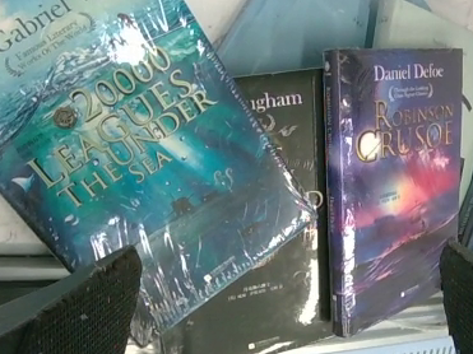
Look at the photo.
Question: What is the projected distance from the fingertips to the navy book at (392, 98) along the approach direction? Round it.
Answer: 0.21 m.

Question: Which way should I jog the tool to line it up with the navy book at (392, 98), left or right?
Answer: I'd say right.

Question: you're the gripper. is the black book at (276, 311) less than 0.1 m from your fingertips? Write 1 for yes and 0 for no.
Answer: 0

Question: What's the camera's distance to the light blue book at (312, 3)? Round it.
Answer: Roughly 0.39 m.

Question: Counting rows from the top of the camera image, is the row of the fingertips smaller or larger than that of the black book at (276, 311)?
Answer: The row number is smaller for the fingertips.

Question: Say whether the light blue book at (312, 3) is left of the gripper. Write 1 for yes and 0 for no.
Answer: 0

